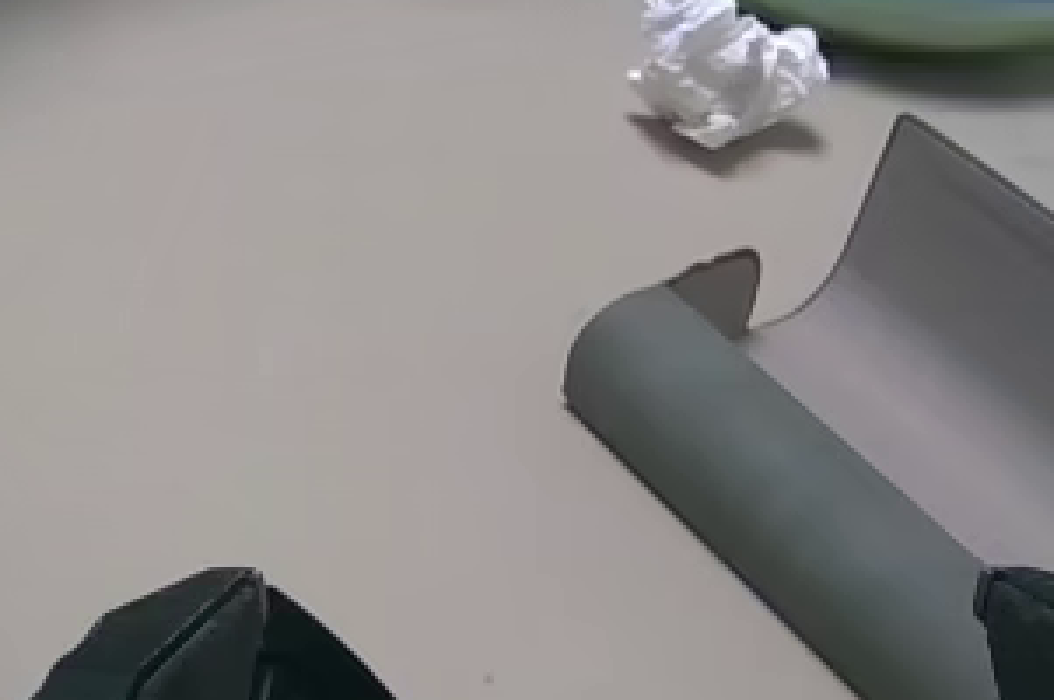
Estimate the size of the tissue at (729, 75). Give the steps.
Actual span ≈ 4.5 cm
Edge pixels: (645, 36), (797, 107)
Span in the image = √((797 - 645)² + (107 - 36)²) = 168 px
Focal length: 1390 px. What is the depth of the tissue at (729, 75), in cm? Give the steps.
Depth = focal length × actual span / span in the image = 1390 × 4.5 / 168 = 37.2 cm
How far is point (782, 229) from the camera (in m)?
0.353
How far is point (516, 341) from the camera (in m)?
0.299
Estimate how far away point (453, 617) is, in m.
0.241
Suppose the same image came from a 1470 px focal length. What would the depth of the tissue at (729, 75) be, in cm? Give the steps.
Depth = focal length × actual span / span in the image = 1470 × 4.5 / 168 = 39.4 cm
